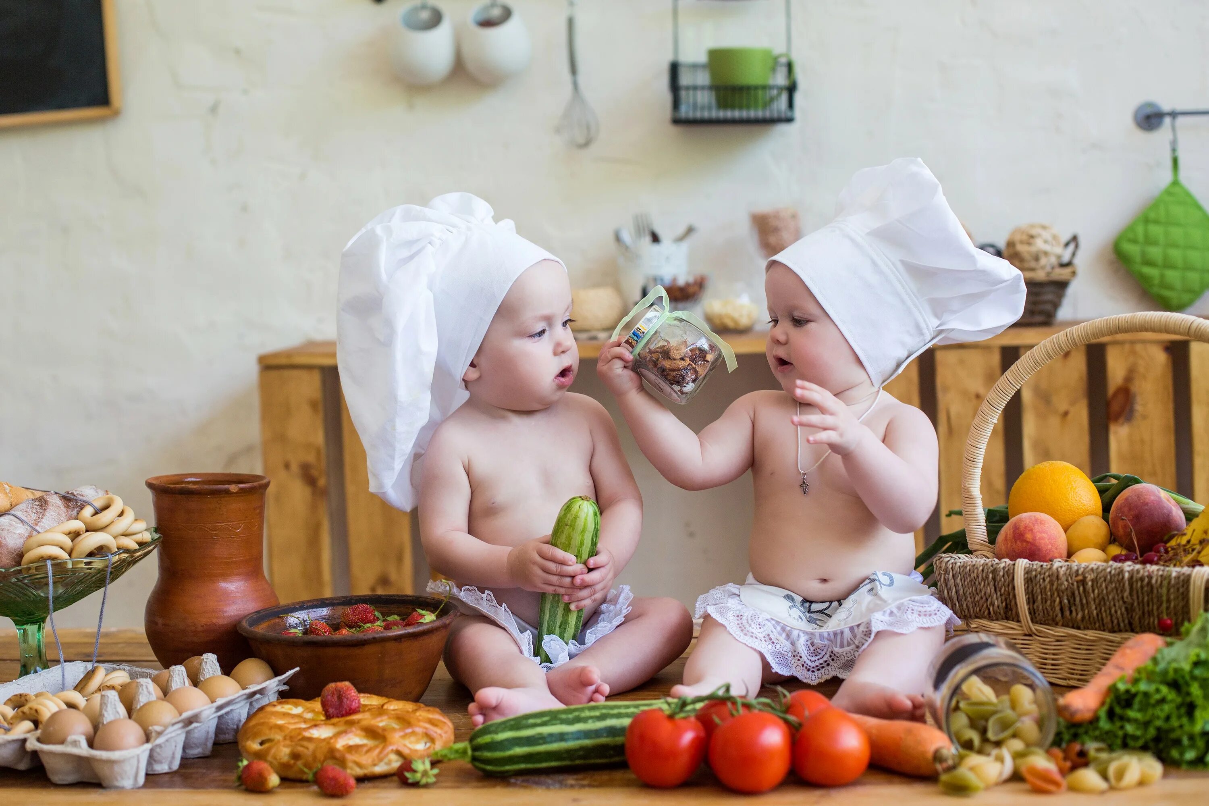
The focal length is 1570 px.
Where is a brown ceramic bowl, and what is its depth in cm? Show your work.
Pixel: (354, 651)
Edges: (248, 642), (444, 647)
Apparent size = √((444 - 248)² + (647 - 642)²) = 196 px
Real size ≈ 18.5 cm
Depth = focal length · real size / apparent size = 1570 · 18.5 / 196 = 148.2 cm
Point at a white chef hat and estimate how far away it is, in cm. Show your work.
Pixel: (418, 324)
Edges: (370, 491), (460, 194)
Apparent size = √((460 - 370)² + (491 - 194)²) = 310 px
Real size ≈ 33.0 cm
Depth = focal length · real size / apparent size = 1570 · 33.0 / 310 = 167.1 cm
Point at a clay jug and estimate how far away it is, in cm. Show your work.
Pixel: (207, 564)
Edges: (197, 654), (217, 472)
Apparent size = √((217 - 197)² + (654 - 472)²) = 183 px
Real size ≈ 18.2 cm
Depth = focal length · real size / apparent size = 1570 · 18.2 / 183 = 156.1 cm
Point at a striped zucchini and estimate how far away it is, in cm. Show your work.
Pixel: (551, 738)
Edges: (435, 760), (670, 709)
Apparent size = √((670 - 435)² + (760 - 709)²) = 240 px
Real size ≈ 20.8 cm
Depth = focal length · real size / apparent size = 1570 · 20.8 / 240 = 136.1 cm
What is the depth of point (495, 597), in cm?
166.3
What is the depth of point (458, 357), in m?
1.694
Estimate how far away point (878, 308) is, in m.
1.642
